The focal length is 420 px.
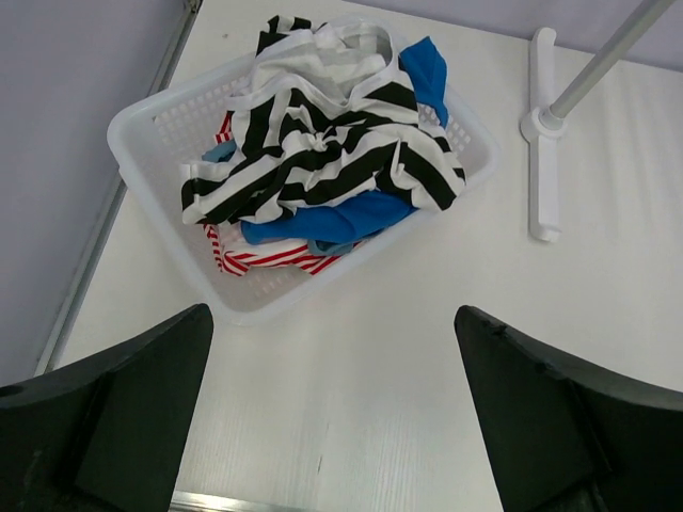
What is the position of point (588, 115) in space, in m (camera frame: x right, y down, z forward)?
(0.371, -0.218, 0.623)

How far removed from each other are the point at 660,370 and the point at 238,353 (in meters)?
0.492

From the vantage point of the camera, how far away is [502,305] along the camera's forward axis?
49.6 cm

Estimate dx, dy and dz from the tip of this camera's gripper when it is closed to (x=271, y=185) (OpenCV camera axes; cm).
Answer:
(-5.9, -8.3, 20.8)

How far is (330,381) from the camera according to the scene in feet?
1.455

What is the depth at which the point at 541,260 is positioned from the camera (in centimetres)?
52.5

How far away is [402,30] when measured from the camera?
643 mm

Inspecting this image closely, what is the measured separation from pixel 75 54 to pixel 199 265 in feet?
0.904

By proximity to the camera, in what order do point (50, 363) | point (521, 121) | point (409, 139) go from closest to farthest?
point (409, 139) < point (50, 363) < point (521, 121)

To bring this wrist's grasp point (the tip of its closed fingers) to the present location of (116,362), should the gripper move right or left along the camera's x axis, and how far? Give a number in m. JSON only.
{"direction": "left", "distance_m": 0.047}

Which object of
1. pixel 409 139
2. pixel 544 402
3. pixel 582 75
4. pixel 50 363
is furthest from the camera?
pixel 582 75

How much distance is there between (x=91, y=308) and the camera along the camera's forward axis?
444 mm

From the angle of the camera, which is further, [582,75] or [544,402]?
[582,75]

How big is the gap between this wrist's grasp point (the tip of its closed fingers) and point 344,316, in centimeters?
32.5

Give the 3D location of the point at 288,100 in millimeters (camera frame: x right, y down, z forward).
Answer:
(-49, -142, 371)

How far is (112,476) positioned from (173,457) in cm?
3.1

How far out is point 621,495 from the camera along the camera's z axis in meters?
0.067

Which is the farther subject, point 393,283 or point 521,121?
point 521,121

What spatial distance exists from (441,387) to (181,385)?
38.4cm

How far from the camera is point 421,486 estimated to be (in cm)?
41.7

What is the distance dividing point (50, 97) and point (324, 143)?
282 mm

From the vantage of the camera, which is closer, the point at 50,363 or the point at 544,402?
the point at 544,402

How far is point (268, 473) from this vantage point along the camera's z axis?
406 millimetres

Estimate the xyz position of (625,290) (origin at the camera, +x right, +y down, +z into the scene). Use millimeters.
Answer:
(359, 39, 523)

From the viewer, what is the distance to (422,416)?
44.1 cm

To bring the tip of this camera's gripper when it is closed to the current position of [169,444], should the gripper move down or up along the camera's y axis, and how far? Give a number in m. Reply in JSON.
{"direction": "down", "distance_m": 0.030}

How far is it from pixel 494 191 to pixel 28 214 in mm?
536
